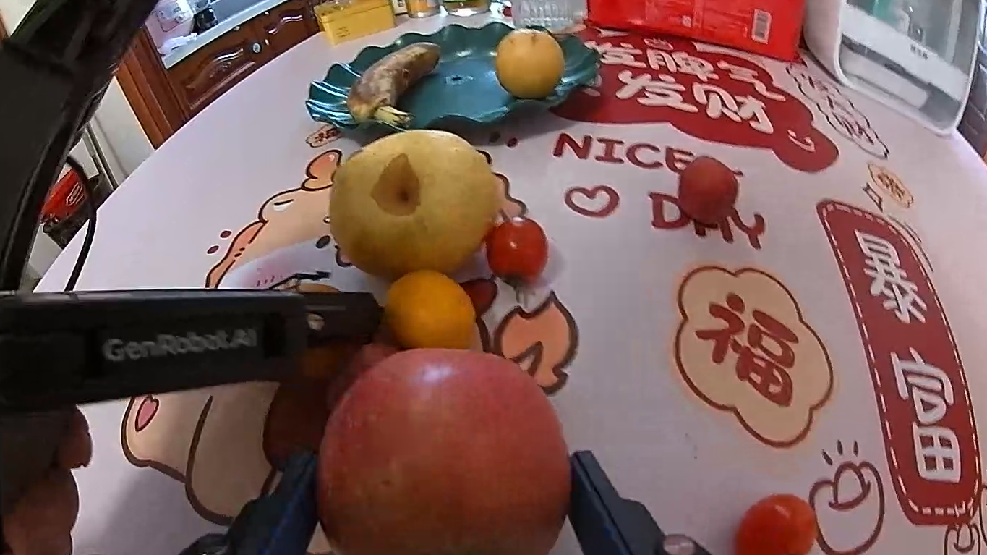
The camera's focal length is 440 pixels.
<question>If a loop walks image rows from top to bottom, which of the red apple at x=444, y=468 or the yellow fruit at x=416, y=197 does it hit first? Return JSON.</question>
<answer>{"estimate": "the yellow fruit"}</answer>
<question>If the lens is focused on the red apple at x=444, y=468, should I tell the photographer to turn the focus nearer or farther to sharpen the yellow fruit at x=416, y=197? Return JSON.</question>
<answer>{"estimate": "farther"}</answer>
